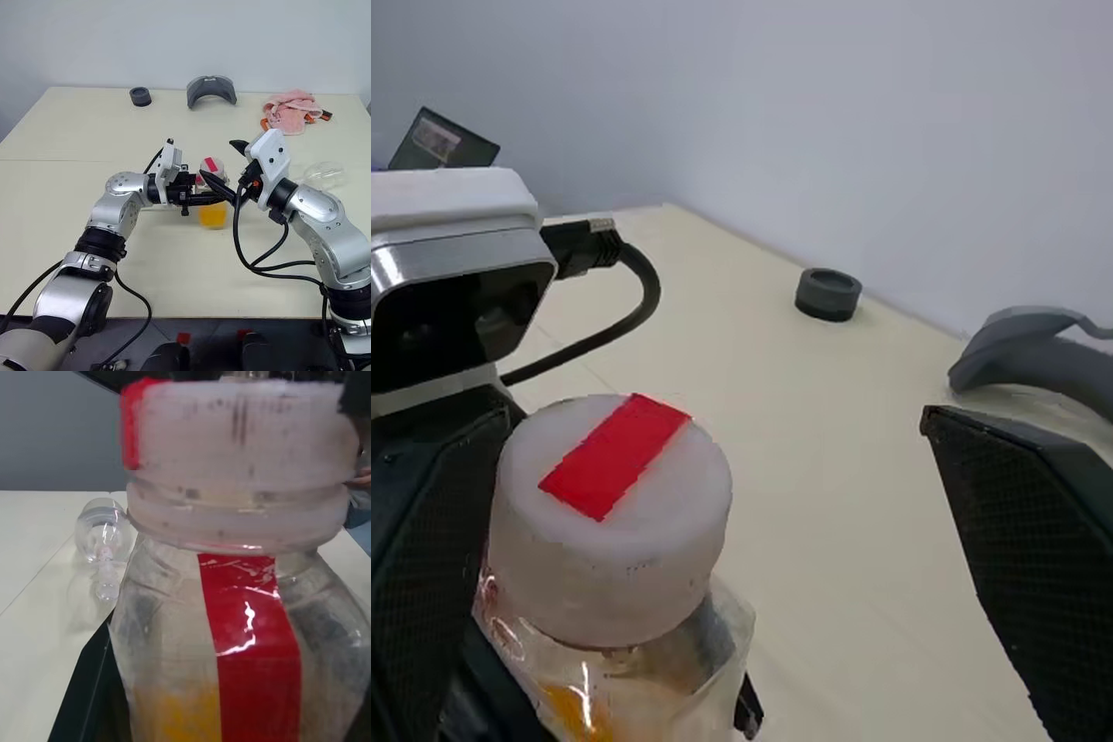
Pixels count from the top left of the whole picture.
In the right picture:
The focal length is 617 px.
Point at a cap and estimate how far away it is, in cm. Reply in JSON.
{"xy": [618, 500], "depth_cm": 9.6}
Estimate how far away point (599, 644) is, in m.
0.098
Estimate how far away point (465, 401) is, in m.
0.166
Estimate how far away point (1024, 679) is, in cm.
7.4
